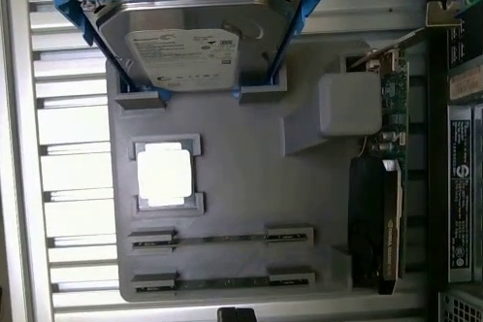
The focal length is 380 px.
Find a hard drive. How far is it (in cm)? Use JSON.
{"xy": [189, 48], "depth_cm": 21.8}
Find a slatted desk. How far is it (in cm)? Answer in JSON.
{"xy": [82, 161], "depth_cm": 32.4}
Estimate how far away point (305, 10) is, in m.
0.18
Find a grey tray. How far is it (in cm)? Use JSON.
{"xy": [237, 190], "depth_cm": 31.6}
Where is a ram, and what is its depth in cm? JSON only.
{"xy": [222, 279], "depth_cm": 32.0}
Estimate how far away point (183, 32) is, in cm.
19.6
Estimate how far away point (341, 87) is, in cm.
17.6
